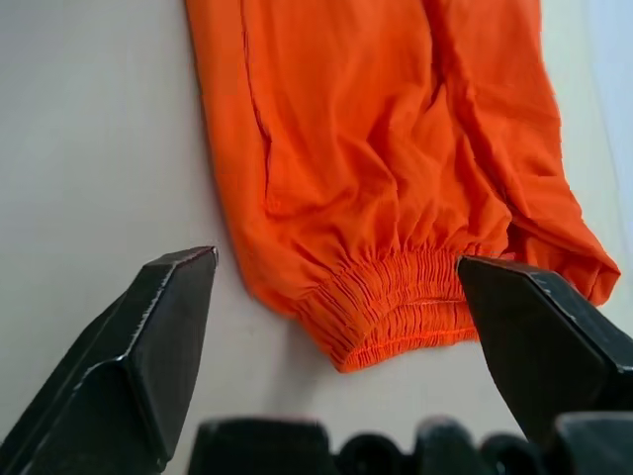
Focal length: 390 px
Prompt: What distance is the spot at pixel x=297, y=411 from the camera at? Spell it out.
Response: Fifteen centimetres.

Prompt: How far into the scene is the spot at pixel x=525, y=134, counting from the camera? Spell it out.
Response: Twenty-six centimetres.

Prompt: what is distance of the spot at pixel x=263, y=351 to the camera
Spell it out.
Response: Fourteen centimetres.

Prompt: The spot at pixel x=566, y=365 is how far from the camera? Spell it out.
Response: Six centimetres.

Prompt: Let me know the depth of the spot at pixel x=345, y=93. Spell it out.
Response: Seventeen centimetres.

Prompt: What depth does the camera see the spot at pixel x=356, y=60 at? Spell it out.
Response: Eighteen centimetres.

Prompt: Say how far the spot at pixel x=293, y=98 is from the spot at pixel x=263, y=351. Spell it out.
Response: Ten centimetres.

